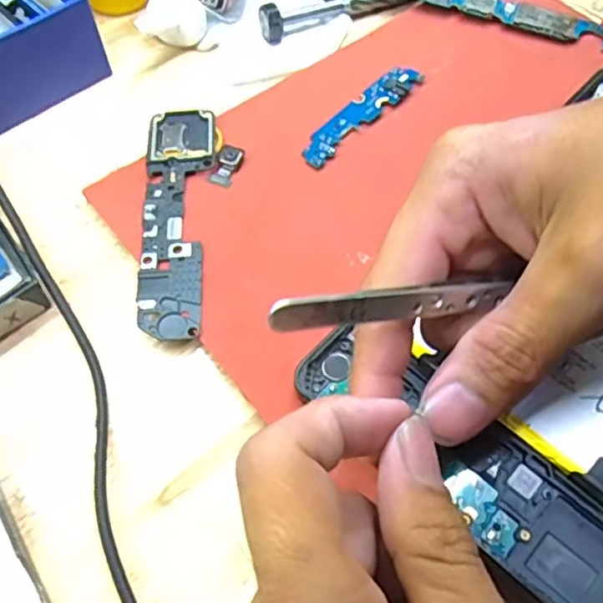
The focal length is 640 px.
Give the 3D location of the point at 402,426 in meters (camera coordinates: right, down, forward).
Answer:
(0.025, 0.031, 0.161)

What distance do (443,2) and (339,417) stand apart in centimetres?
24.5

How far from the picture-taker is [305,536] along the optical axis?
0.413 ft

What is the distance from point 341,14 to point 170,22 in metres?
0.086

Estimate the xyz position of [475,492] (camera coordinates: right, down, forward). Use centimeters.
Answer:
(5.3, 5.8, 19.5)

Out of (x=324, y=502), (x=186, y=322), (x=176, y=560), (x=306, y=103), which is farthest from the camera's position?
(x=306, y=103)

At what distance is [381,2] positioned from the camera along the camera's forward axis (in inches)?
12.82

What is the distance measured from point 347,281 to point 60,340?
0.109m

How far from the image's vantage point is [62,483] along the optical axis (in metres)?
0.211

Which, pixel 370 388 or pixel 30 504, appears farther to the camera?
pixel 30 504

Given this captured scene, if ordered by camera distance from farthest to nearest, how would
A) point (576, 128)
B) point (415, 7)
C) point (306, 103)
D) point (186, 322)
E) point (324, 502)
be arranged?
point (415, 7) > point (306, 103) > point (186, 322) > point (576, 128) > point (324, 502)

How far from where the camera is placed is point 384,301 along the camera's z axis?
167 mm

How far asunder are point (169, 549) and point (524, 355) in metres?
0.123

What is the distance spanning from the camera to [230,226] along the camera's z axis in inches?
9.94

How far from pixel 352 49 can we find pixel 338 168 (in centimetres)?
7.9

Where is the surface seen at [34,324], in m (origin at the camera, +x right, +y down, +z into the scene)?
(-0.101, 0.009, 0.241)

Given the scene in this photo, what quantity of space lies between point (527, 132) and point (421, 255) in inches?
1.64

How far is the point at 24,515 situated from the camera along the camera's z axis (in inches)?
8.06

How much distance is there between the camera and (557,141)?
16.3 cm

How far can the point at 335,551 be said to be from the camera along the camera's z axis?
12.5 cm

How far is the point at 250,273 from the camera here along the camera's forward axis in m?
0.241

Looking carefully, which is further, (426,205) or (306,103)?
(306,103)
